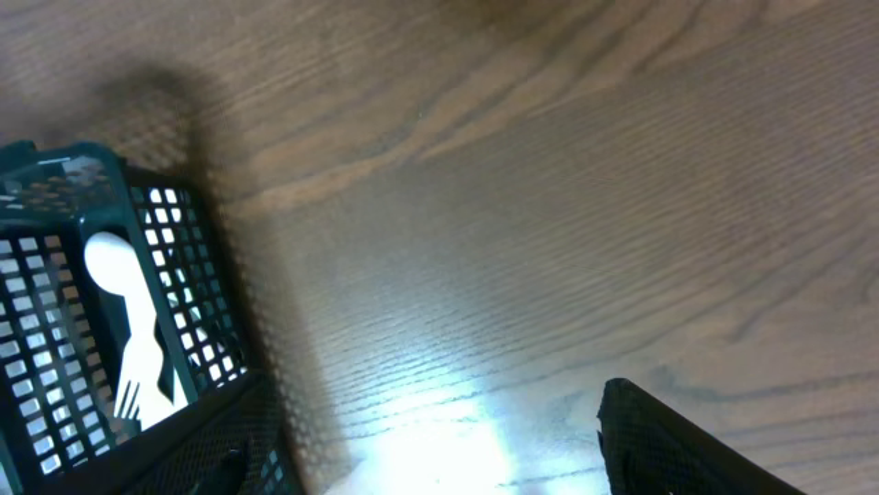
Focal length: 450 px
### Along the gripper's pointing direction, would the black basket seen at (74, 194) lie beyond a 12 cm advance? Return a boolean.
true

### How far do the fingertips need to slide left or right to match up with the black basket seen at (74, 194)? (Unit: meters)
0.228 m left.

